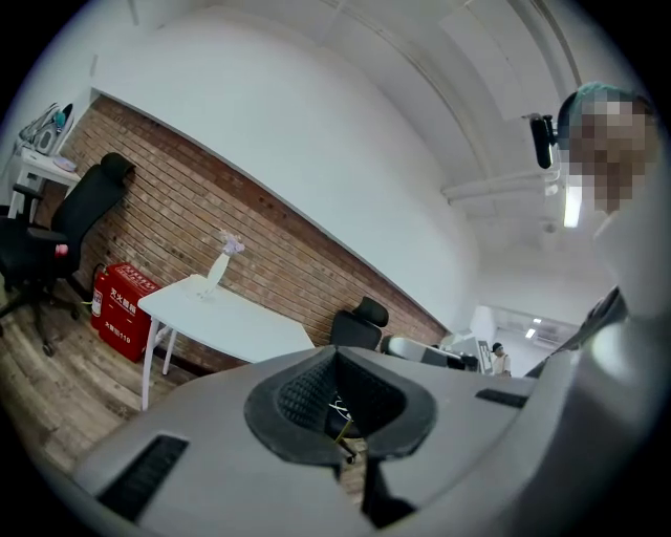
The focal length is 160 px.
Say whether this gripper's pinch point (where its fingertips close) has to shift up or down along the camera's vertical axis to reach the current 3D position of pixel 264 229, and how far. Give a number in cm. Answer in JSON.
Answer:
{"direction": "up", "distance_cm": 32.6}

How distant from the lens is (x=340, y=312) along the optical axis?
4.093ft

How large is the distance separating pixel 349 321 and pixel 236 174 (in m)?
1.38

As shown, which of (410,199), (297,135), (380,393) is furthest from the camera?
(410,199)

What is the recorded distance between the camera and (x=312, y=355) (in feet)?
0.31

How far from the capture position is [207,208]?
2.712 feet

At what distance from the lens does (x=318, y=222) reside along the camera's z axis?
1030 millimetres

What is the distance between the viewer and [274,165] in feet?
2.80

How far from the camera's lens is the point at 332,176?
3.397 feet

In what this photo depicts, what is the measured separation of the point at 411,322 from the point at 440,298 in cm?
52.5

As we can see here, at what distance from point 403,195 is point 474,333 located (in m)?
2.81

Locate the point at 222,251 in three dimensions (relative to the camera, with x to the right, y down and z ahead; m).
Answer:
(-0.734, -0.116, 0.906)

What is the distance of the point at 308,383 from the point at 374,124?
1806mm

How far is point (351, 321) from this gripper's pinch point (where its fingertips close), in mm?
1224

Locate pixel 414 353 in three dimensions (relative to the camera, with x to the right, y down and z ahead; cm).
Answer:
(8.9, 9.5, 15.4)

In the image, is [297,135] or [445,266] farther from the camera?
[445,266]

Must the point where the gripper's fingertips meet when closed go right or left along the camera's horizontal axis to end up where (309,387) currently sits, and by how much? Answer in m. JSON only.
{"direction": "left", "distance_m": 0.022}

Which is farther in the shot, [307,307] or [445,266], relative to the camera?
[445,266]

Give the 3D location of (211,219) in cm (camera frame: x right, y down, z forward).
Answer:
(-80.3, -32.0, 85.0)

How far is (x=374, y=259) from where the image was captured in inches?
50.19

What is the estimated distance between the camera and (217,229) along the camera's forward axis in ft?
2.88

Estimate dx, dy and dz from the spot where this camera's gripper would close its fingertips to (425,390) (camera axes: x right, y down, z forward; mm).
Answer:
(29, -3, -59)

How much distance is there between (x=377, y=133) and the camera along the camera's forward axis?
116.8cm

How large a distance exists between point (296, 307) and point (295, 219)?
2.163ft

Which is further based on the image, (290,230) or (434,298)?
(434,298)

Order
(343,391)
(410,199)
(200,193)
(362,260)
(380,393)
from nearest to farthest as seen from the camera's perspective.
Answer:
(380,393) → (343,391) → (200,193) → (362,260) → (410,199)

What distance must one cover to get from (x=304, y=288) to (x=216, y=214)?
809 millimetres
